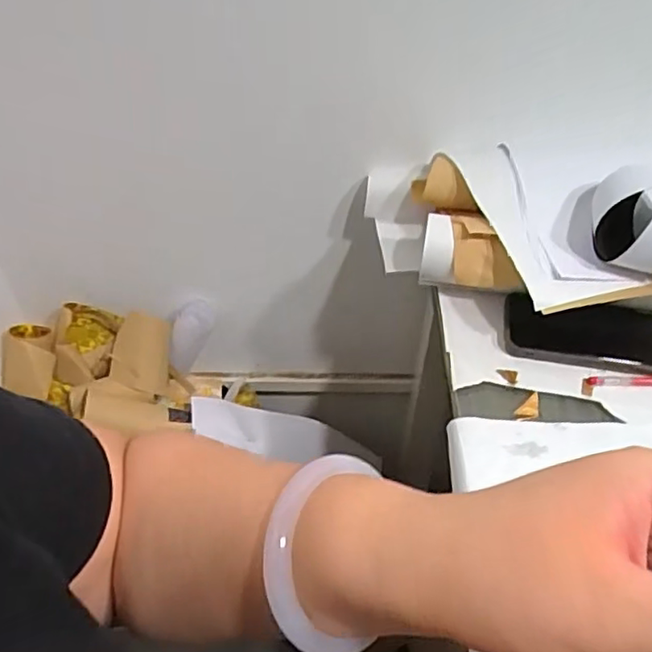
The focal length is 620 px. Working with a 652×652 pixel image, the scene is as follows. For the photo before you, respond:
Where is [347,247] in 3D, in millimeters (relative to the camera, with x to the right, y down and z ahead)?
(28, -99, 781)

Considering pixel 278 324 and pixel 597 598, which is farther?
pixel 278 324

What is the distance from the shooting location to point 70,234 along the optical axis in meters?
0.764

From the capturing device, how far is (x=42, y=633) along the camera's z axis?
0.224m

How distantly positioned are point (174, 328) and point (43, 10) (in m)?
0.454

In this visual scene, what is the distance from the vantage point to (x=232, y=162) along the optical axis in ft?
2.092

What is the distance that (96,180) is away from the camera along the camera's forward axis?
678 mm

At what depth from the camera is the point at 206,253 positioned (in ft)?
2.608

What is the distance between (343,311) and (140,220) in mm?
282

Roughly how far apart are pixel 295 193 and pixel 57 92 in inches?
9.79

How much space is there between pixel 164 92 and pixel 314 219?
254 millimetres

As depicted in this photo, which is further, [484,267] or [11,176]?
[11,176]

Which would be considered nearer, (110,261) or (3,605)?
(3,605)

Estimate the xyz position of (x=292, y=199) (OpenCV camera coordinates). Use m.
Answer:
(-0.037, -0.143, 0.705)

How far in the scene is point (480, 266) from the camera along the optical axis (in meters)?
0.573

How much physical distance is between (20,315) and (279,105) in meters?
0.519

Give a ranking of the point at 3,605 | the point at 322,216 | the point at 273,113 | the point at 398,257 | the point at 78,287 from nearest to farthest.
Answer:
the point at 3,605
the point at 273,113
the point at 398,257
the point at 322,216
the point at 78,287

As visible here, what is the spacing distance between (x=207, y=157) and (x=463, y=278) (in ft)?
0.920

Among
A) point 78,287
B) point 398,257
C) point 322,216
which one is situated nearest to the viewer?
point 398,257

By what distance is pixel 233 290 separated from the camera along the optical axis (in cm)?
85.5

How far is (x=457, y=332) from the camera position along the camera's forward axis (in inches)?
22.80

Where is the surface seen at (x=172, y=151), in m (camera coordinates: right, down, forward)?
(-0.149, -0.170, 0.622)

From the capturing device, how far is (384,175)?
0.686 metres
